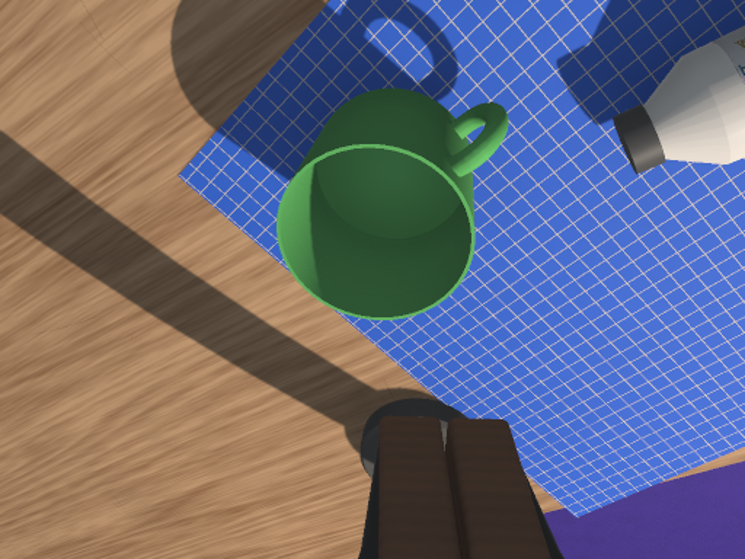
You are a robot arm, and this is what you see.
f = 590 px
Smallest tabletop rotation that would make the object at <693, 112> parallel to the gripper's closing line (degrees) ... 32 deg
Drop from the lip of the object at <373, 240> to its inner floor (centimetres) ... 7.9 cm
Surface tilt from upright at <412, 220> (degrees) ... 90 deg
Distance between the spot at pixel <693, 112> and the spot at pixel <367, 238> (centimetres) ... 17.7 cm
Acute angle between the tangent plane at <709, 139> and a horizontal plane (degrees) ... 32 deg
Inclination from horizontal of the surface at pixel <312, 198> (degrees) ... 90 deg
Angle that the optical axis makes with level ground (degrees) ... 56 deg
